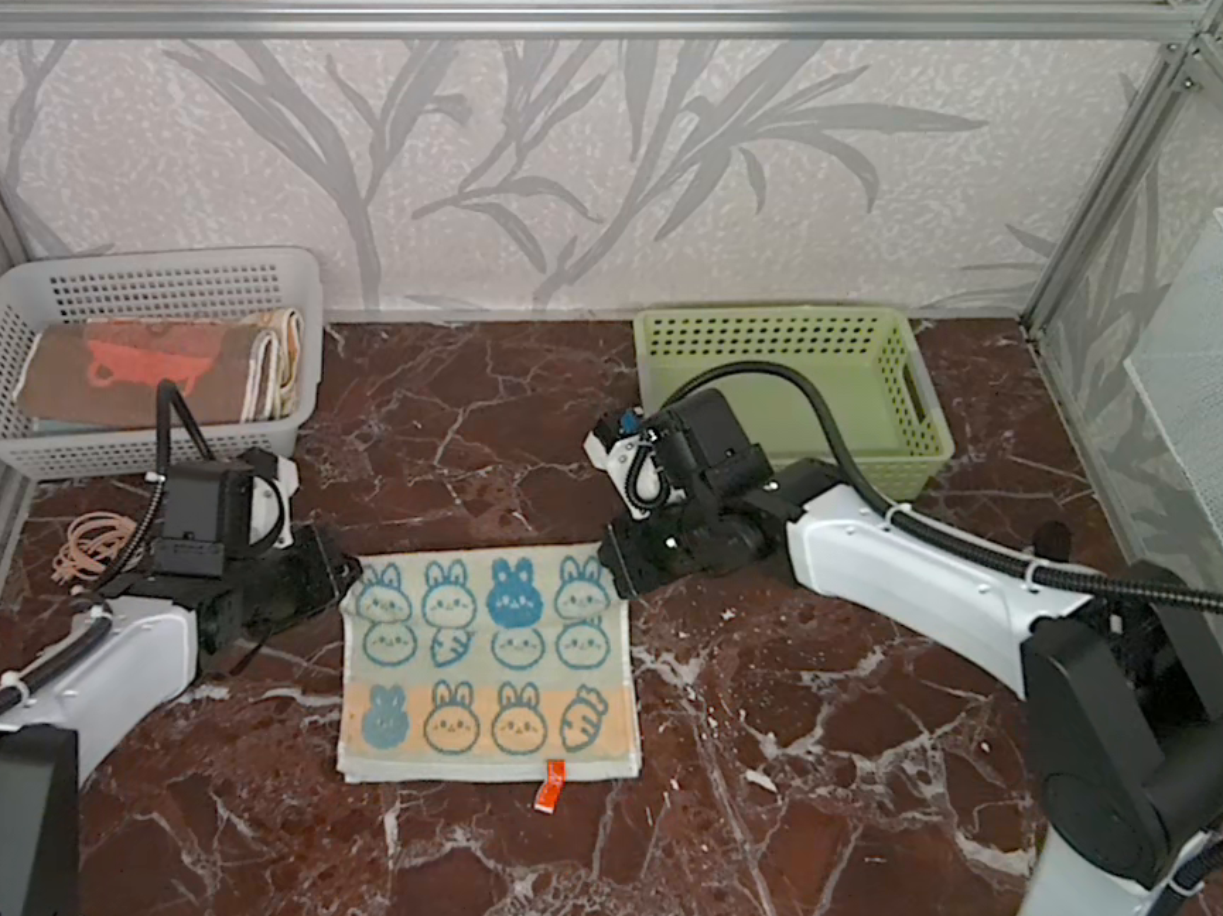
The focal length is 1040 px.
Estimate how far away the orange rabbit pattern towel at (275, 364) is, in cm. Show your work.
Actual size ≈ 12.3 cm
Endpoints: (270, 419), (280, 309)
Size in the image = sqrt((280 - 270)^2 + (419 - 309)^2) = 110 px
Distance = focal length * actual size / size in the image = 1040 * 12.3 / 110 = 116.3 cm
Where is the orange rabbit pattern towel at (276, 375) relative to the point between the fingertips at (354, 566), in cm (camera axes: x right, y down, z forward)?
-10.7, -17.7, 17.3
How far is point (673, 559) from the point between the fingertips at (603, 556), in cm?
13.2
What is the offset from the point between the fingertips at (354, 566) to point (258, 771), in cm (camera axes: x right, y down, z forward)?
-7.9, 17.3, -2.8
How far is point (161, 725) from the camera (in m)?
0.93
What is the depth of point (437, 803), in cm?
88.7
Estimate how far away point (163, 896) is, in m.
0.84
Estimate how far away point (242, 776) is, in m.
0.90
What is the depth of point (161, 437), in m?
0.75
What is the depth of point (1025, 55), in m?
1.04
